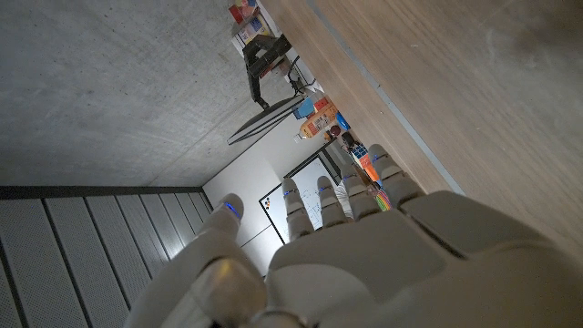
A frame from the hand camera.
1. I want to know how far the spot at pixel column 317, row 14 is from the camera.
Roughly 30.9 centimeters from the viewpoint.
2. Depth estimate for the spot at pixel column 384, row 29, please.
19.7 centimeters, roughly.
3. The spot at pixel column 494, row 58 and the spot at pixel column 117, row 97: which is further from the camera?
The spot at pixel column 117, row 97 is more distant.
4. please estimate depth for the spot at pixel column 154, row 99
Close to 113.6 centimeters.
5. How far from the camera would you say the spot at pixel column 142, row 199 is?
About 169.5 centimeters.
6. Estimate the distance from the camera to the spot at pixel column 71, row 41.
The spot at pixel column 71, row 41 sits about 74.2 centimeters away.
